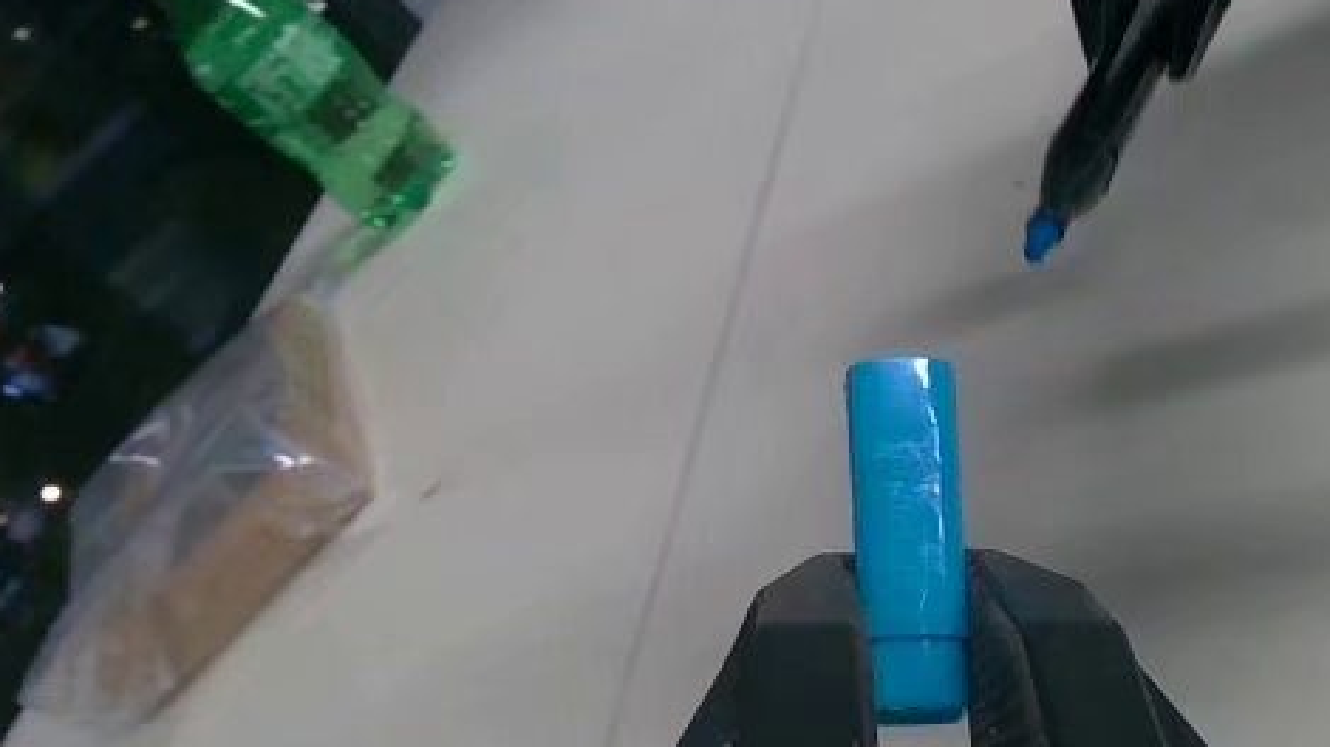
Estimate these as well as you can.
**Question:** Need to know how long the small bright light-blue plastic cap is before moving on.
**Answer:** 0.033 meters

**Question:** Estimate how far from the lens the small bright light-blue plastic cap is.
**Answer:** 0.098 meters

